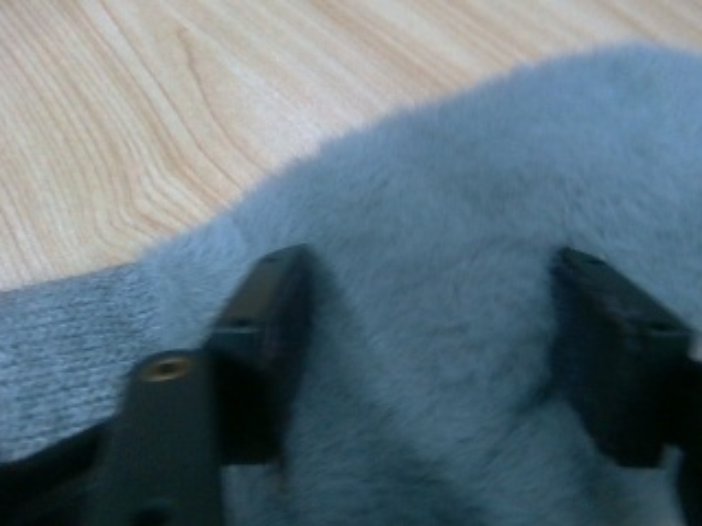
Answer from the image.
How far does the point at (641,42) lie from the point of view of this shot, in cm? 14.9 cm
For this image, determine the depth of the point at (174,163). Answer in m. 0.142 m
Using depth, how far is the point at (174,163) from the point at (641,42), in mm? 152 mm
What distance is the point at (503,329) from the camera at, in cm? 9.5 cm
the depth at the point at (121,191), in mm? 139 mm
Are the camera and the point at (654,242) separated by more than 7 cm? yes
